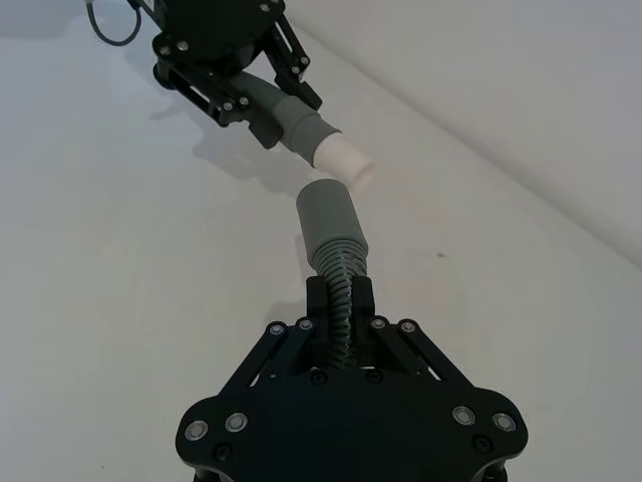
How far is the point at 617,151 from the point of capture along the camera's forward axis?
327mm

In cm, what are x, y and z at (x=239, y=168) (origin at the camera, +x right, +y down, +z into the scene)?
(-6.8, -5.9, 32.0)

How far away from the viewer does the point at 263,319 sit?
23.5 centimetres

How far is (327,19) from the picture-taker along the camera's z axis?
504 millimetres

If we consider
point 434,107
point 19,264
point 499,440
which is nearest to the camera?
point 499,440

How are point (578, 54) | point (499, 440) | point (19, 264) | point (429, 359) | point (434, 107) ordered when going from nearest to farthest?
1. point (499, 440)
2. point (429, 359)
3. point (19, 264)
4. point (578, 54)
5. point (434, 107)

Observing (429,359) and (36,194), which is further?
(36,194)

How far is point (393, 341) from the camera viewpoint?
14.3 centimetres

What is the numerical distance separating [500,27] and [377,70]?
157 millimetres

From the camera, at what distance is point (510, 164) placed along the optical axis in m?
0.379

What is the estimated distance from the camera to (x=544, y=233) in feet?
1.059

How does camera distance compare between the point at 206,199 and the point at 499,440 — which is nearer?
the point at 499,440

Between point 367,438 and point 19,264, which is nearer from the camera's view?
point 367,438

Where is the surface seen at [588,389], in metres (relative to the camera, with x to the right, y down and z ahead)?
(0.162, 0.091, 0.239)

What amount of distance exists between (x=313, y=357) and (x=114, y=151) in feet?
0.842

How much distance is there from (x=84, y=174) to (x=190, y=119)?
0.338ft

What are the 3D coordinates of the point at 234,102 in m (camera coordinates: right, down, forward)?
(-0.047, -0.074, 0.210)

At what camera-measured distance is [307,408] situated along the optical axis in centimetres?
10.6

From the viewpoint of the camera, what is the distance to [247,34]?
0.218 metres

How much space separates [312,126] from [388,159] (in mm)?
161

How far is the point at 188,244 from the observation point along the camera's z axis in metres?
0.264

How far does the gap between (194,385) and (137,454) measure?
0.126ft

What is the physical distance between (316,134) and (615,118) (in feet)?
0.885
